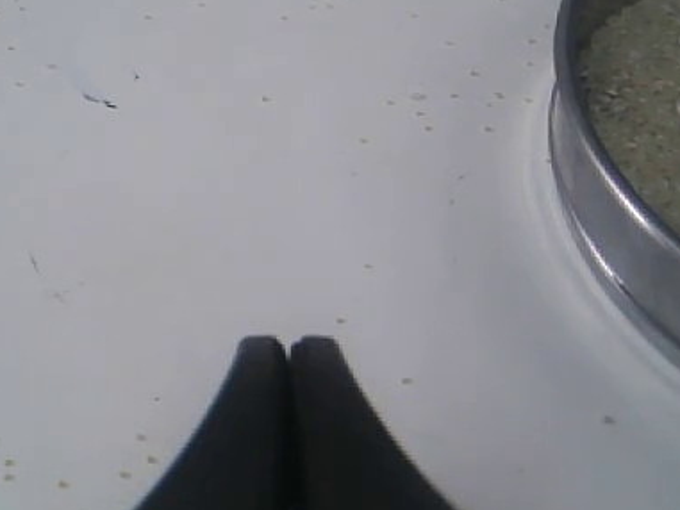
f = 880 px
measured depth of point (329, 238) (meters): 0.271
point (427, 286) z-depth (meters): 0.262
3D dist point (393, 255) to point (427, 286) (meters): 0.014
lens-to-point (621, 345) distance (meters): 0.251
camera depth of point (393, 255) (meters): 0.268
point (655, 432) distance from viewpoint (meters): 0.238
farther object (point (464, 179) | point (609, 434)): point (464, 179)
